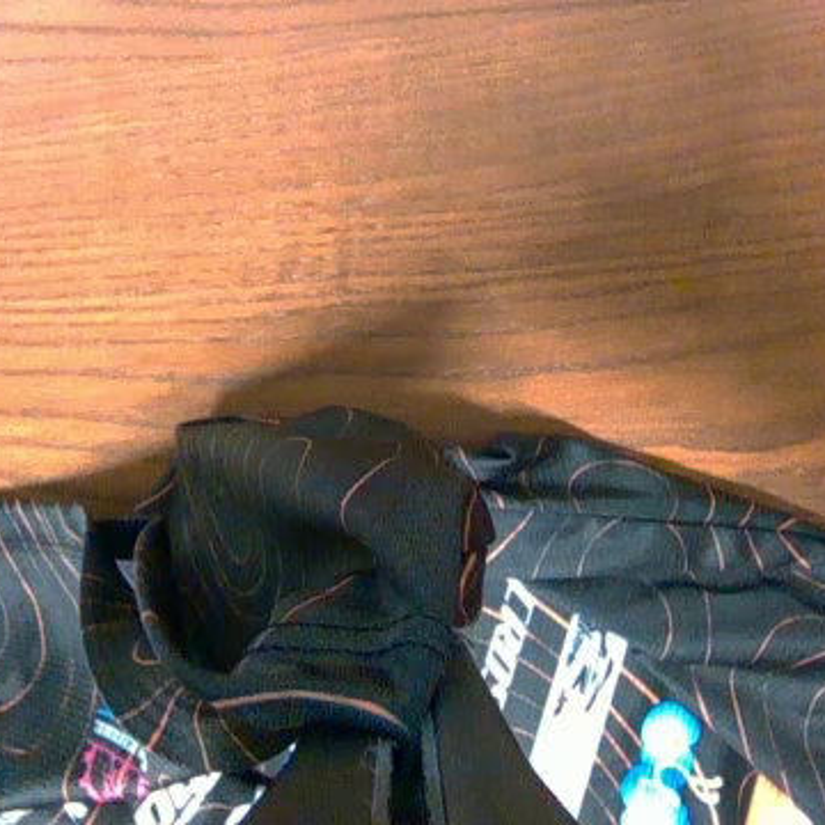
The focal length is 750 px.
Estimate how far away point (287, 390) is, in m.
0.285
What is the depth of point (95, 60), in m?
0.315
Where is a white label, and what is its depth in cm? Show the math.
Pixel: (587, 668)
Endpoints: (546, 706), (606, 723)
Size in the image = sqrt((606 - 546)^2 + (723 - 706)^2) = 62 px
Physical size ≈ 2.1 cm
Distance = focal length * physical size / size in the image = 750 * 2.1 / 62 = 25.4 cm
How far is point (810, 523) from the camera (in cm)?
25.6
